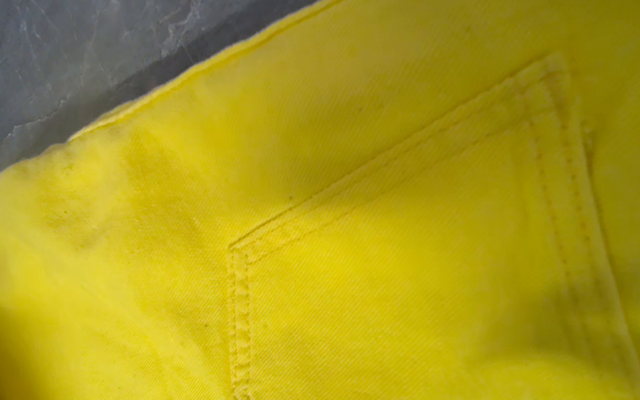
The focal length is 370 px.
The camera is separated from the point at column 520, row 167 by 12.0 cm.
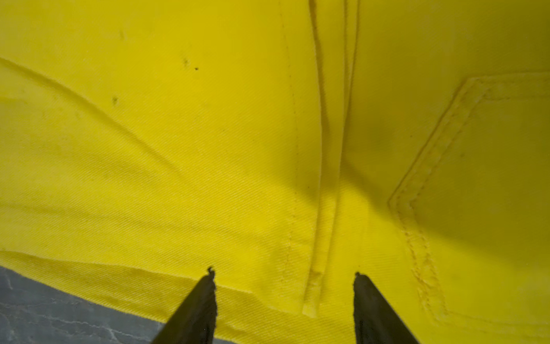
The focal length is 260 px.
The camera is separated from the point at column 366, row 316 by 8.3 cm.
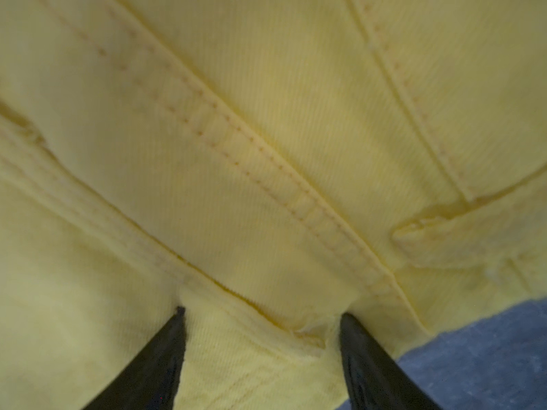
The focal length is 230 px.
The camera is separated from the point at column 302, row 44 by 6.4 cm.
